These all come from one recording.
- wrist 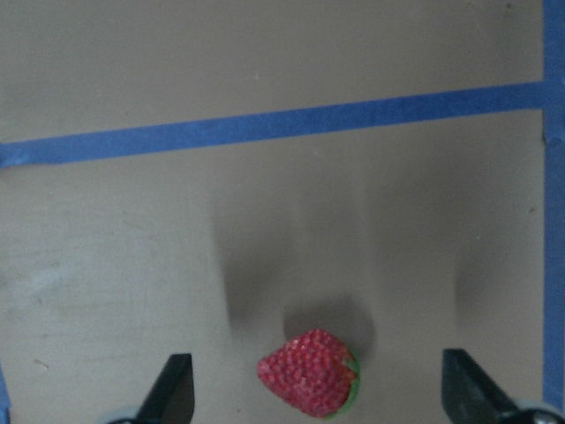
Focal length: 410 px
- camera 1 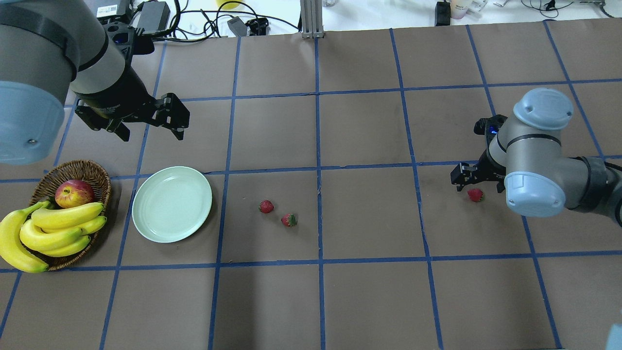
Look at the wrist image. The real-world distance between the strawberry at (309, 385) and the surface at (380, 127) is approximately ten centimetres.
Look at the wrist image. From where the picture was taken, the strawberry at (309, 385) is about fifteen centimetres away.
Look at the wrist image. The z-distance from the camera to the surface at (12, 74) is fifteen centimetres.
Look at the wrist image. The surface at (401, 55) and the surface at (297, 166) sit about six centimetres from each other.
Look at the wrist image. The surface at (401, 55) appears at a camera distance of fifteen centimetres.
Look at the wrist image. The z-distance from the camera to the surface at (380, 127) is sixteen centimetres.
